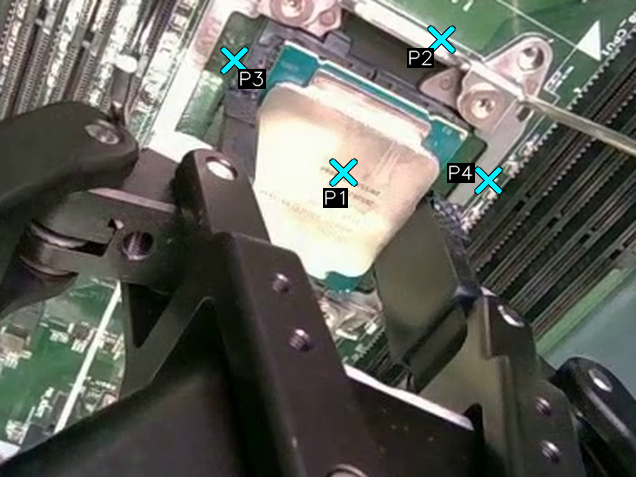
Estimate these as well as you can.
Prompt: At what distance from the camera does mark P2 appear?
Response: 14.0 centimeters.

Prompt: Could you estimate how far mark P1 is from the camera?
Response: 14.5 centimeters.

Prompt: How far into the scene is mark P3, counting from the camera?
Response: 14.1 centimeters.

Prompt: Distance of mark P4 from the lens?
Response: 16.1 centimeters.

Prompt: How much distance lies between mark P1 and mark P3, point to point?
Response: 3.4 centimeters.

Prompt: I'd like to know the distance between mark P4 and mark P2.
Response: 3.8 centimeters.

